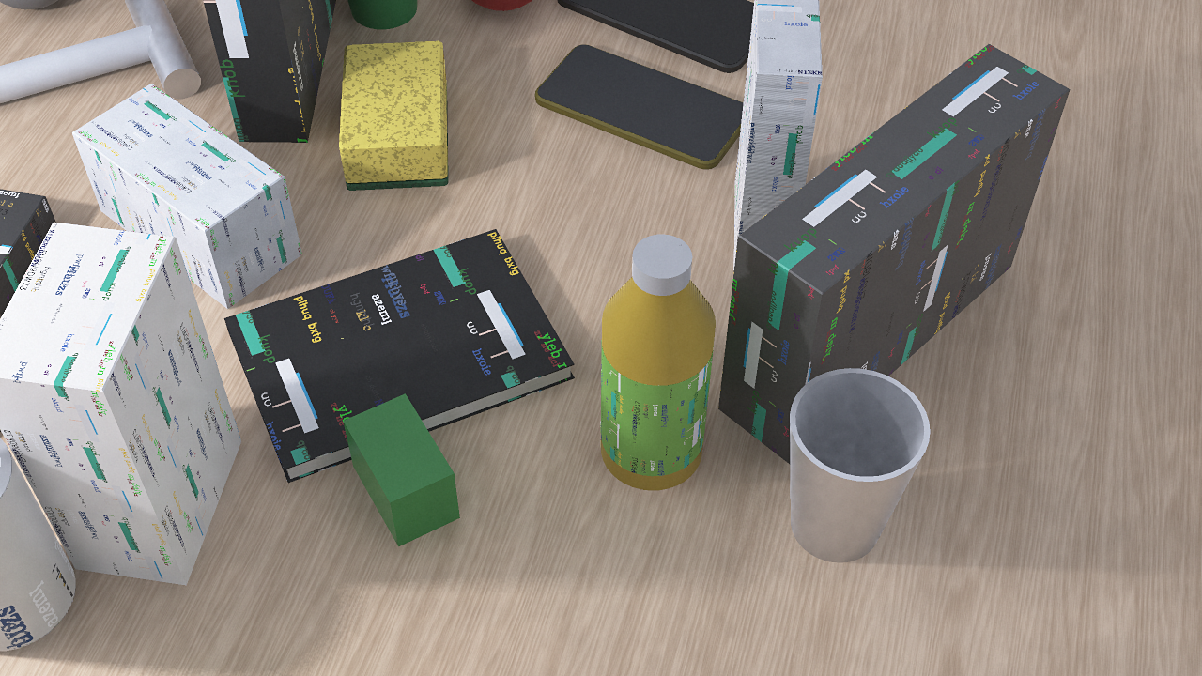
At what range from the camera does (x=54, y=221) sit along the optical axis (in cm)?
96.2

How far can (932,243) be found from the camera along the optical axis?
812mm

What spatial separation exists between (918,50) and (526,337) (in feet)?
1.33

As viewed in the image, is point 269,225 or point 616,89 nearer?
point 269,225

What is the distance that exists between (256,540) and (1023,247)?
523 millimetres

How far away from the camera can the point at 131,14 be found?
108.5 centimetres

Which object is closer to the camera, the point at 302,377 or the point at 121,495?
the point at 121,495

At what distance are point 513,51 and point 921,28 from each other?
1.016 feet

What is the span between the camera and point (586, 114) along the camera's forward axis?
3.379ft

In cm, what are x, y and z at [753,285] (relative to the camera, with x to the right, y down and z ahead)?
(8.1, -2.8, 77.4)

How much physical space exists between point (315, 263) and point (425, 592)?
0.26 meters

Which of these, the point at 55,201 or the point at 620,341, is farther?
the point at 55,201

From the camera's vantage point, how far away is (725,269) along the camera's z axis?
37.33 inches

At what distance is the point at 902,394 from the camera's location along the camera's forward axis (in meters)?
0.77

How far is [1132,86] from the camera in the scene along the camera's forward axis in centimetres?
106.4

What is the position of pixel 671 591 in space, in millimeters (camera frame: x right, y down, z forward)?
(39, 139, 799)

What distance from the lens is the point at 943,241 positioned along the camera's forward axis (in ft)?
2.70
